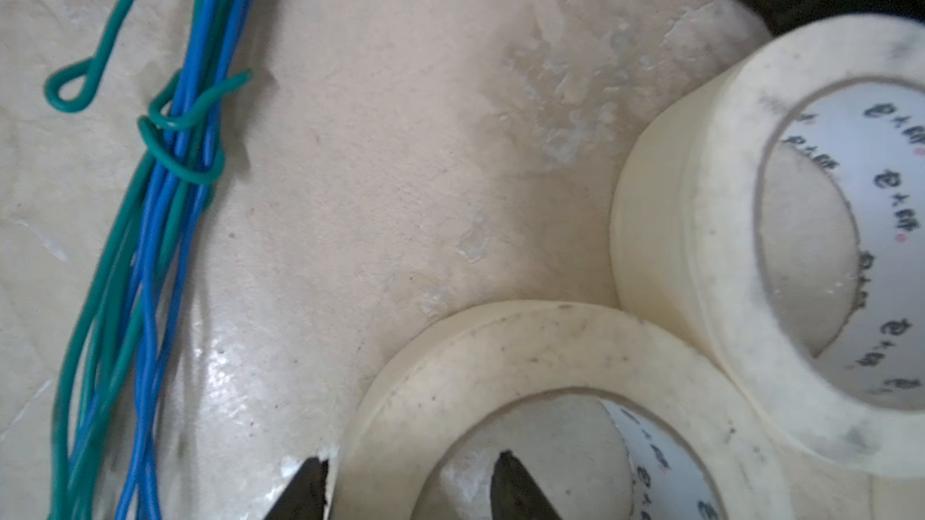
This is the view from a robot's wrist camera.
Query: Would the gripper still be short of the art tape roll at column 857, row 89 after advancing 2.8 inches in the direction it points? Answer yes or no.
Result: No.
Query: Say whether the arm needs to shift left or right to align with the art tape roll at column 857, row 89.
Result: Right.
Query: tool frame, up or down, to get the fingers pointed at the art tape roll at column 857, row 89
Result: Up.
